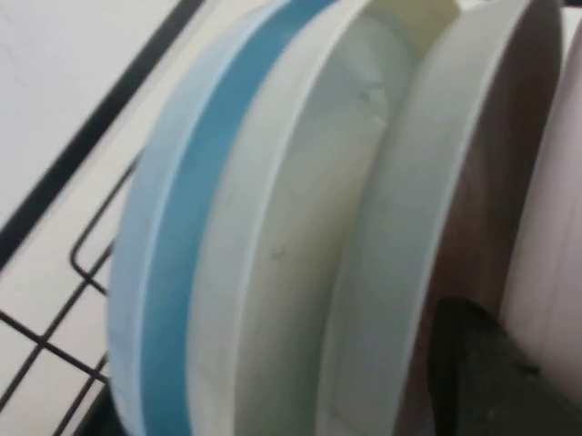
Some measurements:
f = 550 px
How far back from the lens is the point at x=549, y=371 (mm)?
96 mm
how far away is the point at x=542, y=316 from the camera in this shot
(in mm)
93 mm
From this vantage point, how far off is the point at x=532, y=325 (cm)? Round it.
9 cm
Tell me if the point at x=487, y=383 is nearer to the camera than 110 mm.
yep
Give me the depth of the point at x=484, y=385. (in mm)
80 mm
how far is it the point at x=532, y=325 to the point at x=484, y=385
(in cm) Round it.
2 cm
